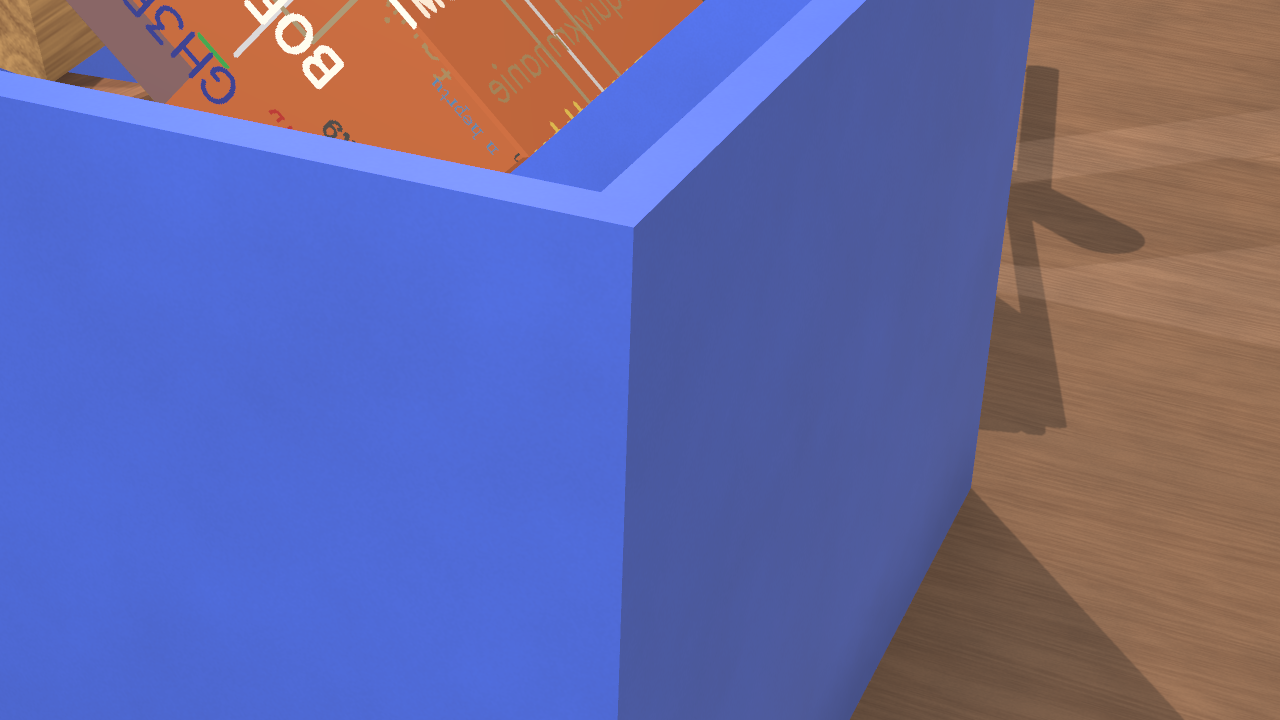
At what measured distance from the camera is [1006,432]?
2.275ft

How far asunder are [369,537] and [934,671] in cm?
25.7

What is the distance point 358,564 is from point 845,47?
0.140m

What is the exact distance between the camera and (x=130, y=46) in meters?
0.423

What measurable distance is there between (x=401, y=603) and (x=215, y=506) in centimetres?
4.0

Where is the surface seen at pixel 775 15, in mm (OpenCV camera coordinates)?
(41, -103, 604)

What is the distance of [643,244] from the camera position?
0.317 metres

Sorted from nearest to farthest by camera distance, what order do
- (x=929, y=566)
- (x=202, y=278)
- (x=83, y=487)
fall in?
1. (x=202, y=278)
2. (x=83, y=487)
3. (x=929, y=566)

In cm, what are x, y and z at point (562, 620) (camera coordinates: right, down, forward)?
(-1.4, 4.5, 35.3)

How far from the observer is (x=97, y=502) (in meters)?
0.386

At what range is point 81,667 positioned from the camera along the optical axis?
40.9 cm

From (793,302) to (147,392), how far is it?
0.421ft

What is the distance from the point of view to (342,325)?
1.125 feet

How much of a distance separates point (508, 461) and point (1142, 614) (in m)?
0.318

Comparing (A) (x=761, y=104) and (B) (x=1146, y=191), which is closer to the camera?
(A) (x=761, y=104)

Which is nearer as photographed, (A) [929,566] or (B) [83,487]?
(B) [83,487]

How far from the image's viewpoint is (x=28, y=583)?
1.326ft

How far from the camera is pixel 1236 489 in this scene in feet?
2.184

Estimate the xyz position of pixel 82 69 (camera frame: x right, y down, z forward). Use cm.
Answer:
(-19.8, -10.3, 71.8)

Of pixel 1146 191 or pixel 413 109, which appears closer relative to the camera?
pixel 413 109

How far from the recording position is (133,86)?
61.9cm

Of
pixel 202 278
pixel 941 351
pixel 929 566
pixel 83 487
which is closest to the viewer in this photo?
pixel 202 278

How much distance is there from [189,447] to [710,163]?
11.0 centimetres
